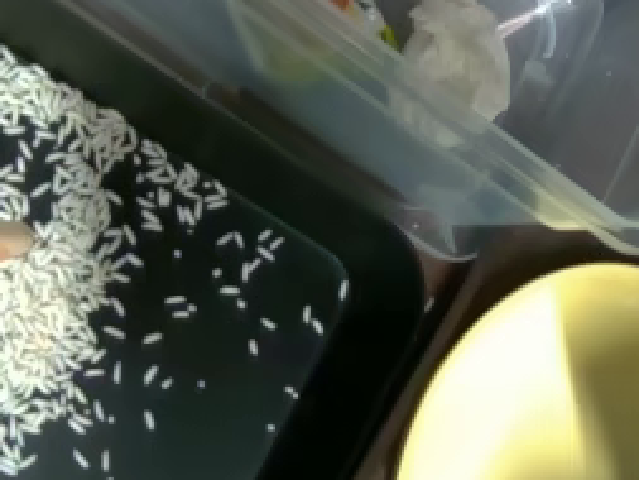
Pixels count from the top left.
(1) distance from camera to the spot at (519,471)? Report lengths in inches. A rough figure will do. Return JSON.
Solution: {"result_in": 13}
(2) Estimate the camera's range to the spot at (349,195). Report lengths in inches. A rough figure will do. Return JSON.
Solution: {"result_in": 11}
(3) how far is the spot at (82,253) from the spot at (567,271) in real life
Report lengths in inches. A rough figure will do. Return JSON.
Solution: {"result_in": 7}
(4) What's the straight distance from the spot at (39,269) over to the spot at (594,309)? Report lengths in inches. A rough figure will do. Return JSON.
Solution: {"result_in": 8}
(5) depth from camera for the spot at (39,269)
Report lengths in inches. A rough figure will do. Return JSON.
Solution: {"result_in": 10}
